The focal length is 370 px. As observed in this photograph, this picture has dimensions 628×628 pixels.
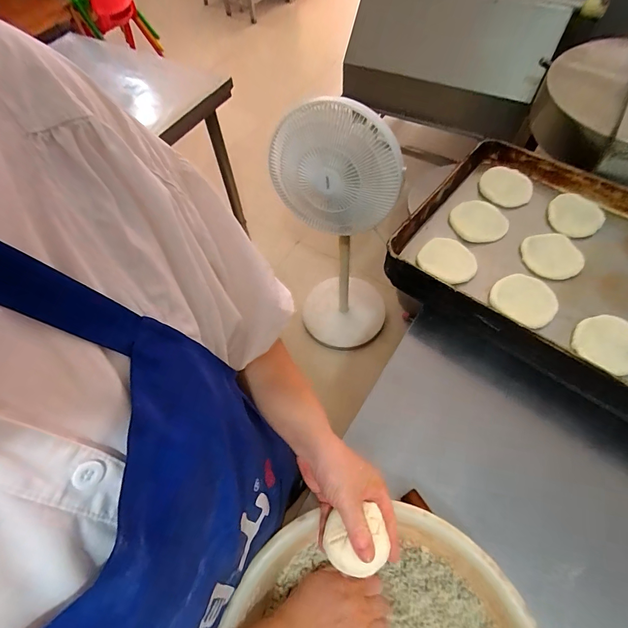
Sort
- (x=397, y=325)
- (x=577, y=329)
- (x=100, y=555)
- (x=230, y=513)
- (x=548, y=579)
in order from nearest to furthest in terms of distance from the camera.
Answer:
(x=100, y=555)
(x=230, y=513)
(x=548, y=579)
(x=577, y=329)
(x=397, y=325)

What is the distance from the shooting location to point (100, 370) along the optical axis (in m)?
0.180

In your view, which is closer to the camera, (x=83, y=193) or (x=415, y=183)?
(x=83, y=193)

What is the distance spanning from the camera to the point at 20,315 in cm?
15.7

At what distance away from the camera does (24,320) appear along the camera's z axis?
0.159 m

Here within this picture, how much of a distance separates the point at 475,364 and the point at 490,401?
2.76 inches

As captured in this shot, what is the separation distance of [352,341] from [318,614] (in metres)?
1.148

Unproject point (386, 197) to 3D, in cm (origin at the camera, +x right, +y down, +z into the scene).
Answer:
(18.1, -28.7, 90.6)

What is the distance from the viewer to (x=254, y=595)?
0.400m

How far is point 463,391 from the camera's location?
669mm

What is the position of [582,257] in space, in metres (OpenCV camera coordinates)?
(0.484, -0.101, 0.659)

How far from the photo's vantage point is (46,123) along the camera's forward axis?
0.180 metres

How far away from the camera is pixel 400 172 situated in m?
0.855

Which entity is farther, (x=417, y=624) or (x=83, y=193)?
(x=417, y=624)

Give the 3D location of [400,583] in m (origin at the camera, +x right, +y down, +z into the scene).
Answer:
(0.106, 0.331, 0.450)

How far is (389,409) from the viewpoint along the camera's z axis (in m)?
0.713

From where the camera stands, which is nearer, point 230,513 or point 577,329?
point 230,513

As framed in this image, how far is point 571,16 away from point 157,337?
1.599 m

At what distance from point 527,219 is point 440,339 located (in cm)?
30.8

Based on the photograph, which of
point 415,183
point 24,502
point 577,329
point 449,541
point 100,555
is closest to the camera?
point 24,502

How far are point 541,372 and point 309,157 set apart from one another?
2.249ft

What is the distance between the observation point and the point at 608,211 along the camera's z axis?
72.7 cm

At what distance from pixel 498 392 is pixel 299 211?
0.690 m
